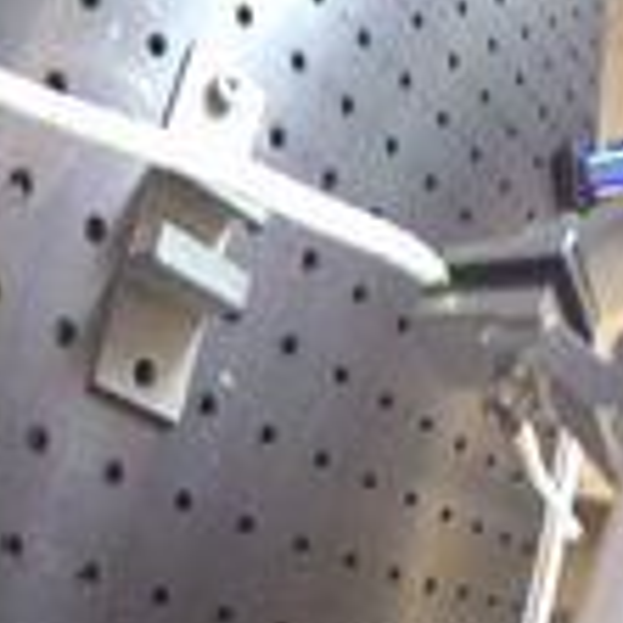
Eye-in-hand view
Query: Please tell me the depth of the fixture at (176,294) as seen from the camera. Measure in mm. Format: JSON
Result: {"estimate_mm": 169}
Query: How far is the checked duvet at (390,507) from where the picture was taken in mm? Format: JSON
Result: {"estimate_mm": null}
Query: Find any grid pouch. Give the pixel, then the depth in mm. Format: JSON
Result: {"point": null, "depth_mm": null}
